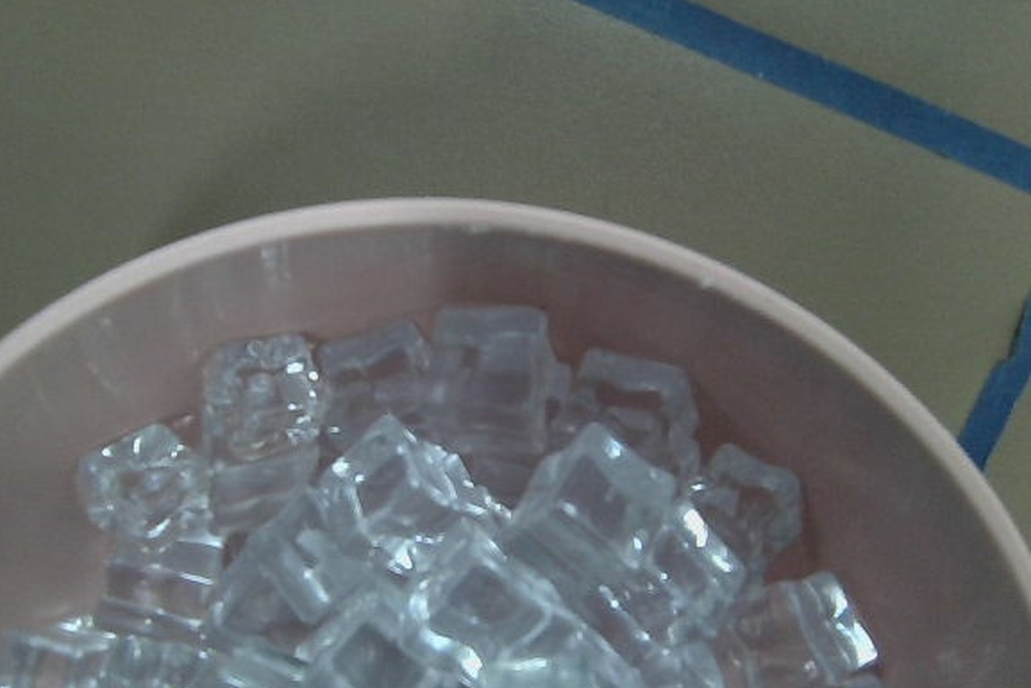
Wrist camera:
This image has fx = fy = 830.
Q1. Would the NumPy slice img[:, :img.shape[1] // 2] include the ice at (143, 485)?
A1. Yes.

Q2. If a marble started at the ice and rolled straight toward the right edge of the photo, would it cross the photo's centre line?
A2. Yes.

